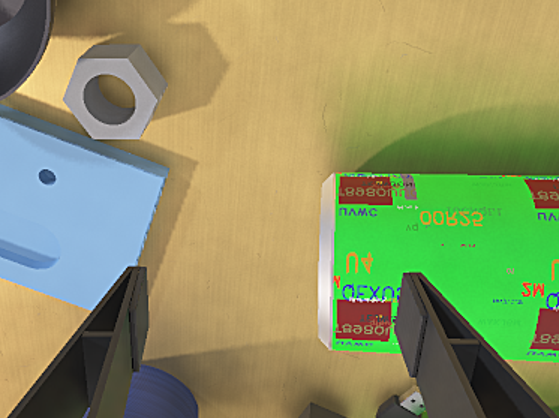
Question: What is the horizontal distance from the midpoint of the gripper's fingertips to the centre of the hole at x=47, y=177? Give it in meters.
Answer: 0.11

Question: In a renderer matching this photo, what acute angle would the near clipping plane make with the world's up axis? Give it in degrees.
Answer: 58

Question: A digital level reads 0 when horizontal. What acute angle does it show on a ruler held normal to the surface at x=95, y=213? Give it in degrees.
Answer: 90

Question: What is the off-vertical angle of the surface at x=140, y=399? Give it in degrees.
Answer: 3

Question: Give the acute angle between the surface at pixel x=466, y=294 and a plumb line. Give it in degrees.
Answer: 70

